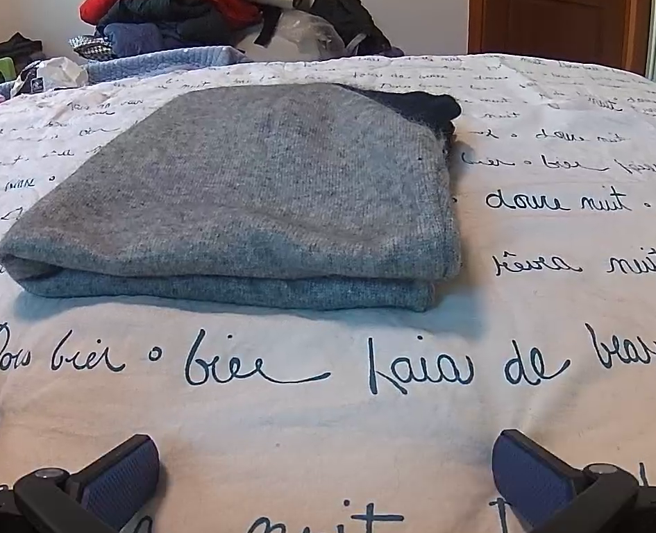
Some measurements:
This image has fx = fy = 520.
Operator: If you measured from the camera, would point column 391, row 157 or point column 242, row 434 be closer?
Robot: Point column 242, row 434.
Operator: If you measured from the camera, would point column 207, row 465 or point column 110, row 398 be closer?
Robot: Point column 207, row 465.
Operator: If you measured from the camera, would point column 587, row 214 or point column 25, row 528 be closer?
Robot: Point column 25, row 528.
Operator: What's the depth to point column 273, row 410? [centimetres]
Robot: 15.5 cm.
Operator: Roughly how far is point column 242, row 434 from point column 273, row 410 in the actual scene? [centimetres]
Robot: 1.3 cm.
